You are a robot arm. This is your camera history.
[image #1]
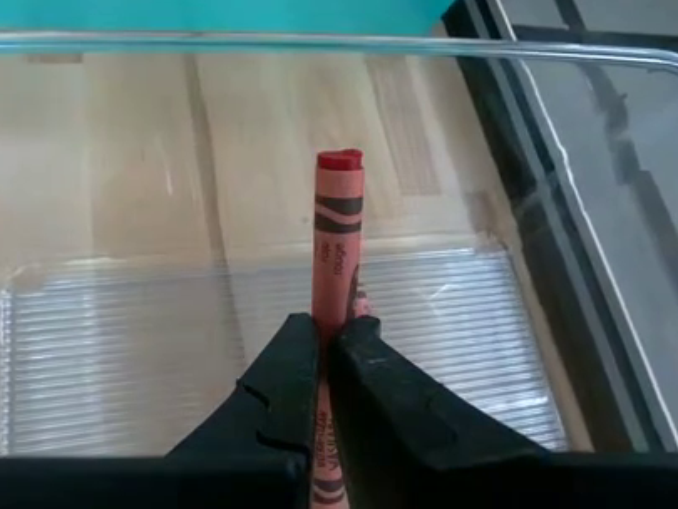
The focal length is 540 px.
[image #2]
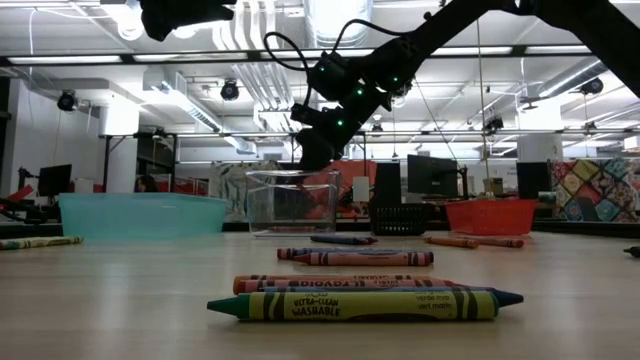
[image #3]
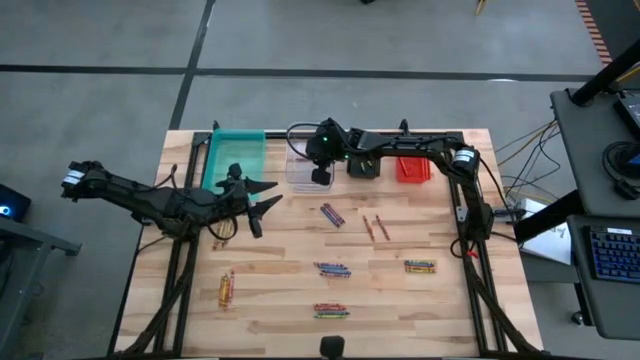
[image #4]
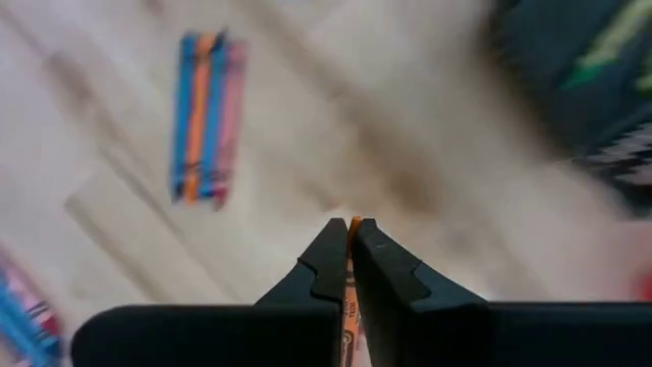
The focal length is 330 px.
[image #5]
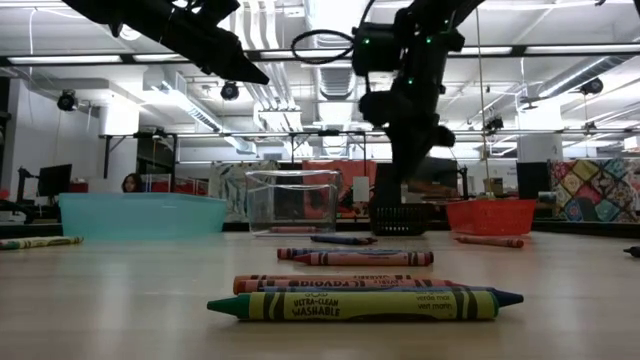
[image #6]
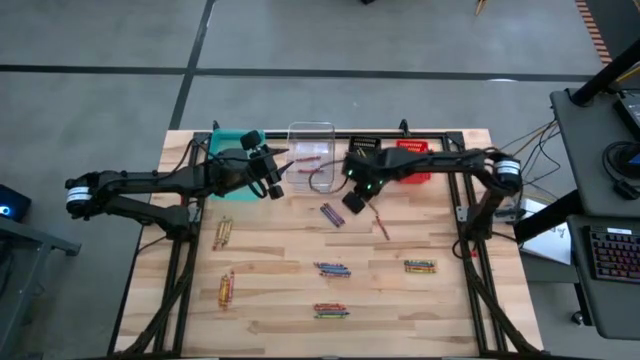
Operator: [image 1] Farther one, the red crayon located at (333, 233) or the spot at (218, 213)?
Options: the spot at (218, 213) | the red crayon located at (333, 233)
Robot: the spot at (218, 213)
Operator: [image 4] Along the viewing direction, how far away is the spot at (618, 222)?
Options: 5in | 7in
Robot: 7in
